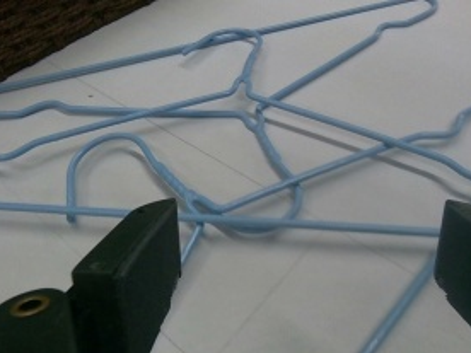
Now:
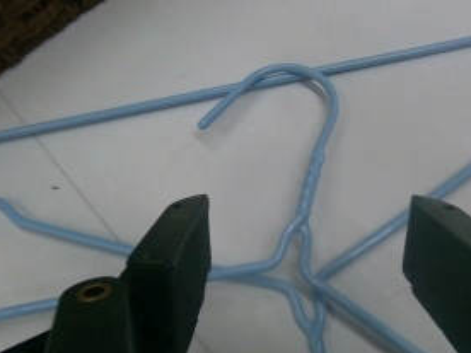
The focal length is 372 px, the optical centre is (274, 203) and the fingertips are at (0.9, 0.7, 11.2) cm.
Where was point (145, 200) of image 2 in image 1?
[148, 94]
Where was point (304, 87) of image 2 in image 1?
[243, 41]
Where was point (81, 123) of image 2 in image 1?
[105, 68]
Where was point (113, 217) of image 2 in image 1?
[128, 102]
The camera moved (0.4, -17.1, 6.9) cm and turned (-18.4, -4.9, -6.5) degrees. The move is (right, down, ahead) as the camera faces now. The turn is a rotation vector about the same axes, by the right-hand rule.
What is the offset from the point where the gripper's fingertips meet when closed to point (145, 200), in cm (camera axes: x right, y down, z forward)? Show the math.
Match in image 1: (148, 94)
Lens distortion: small
Corrected for the turn = (148, 94) rotated by (18.4, 4.9, 6.5) degrees = (187, -64)
Disparity in y = -64 - 200 = -264 px
Pixels from centre = -64 - 203 = -267 px
Depth = (focal length * move down - pixels from centre * move ahead) / disparity = (372 * (-17.1) - (-267) * 6.9) / (-264) = (-6361.2 - (-1842.3)) / (-264) = -4518.9 / (-264) = 17.1 cm
Right of the camera = (x - centre x) * depth / focal length = (145 - 274) * 17.1 / 372 = -5.9 cm
Down from the camera = (y - centre y) * depth / focal length = (200 - 203) * 17.1 / 372 = -0.1 cm
From the fingertips = (right, down, depth) - fingertips = (-5.9, -0.1, 17.1) - (0.9, 0.7, 11.2) = (-6.8, -0.8, 5.9) cm
Would the fingertips close on that exact spot? no
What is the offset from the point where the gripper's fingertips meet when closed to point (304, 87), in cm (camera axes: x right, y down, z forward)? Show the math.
Match in image 1: (243, 41)
Lens distortion: small
Corrected for the turn = (243, 41) rotated by (18.4, 4.9, 6.5) degrees = (302, -132)
Disparity in y = -132 - 87 = -219 px
Pixels from centre = -132 - 203 = -335 px
Depth = (focal length * move down - pixels from centre * move ahead) / disparity = (372 * (-17.1) - (-335) * 6.9) / (-219) = (-6361.2 - (-2311.5)) / (-219) = -4049.7 / (-219) = 18.5 cm
Right of the camera = (x - centre x) * depth / focal length = (304 - 274) * 18.5 / 372 = 1.5 cm
Down from the camera = (y - centre y) * depth / focal length = (87 - 203) * 18.5 / 372 = -5.8 cm
From the fingertips = (right, down, depth) - fingertips = (1.5, -5.8, 18.5) - (0.9, 0.7, 11.2) = (0.6, -6.5, 7.3) cm
Would the fingertips close on that exact spot? no
